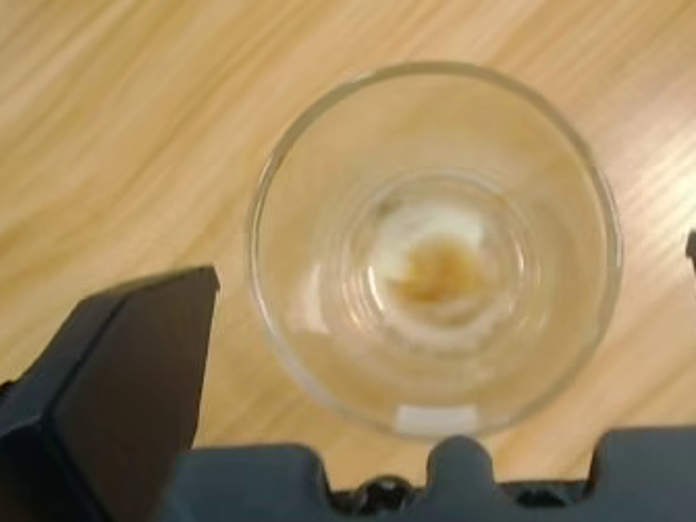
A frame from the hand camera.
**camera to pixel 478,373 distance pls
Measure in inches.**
7.6 inches

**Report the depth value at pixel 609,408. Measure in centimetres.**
18.4 centimetres

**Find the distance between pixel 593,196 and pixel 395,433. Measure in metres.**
0.099 metres

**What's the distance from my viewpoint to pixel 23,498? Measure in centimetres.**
7.8 centimetres

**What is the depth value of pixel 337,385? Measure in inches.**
7.9 inches

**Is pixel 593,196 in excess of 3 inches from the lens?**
yes

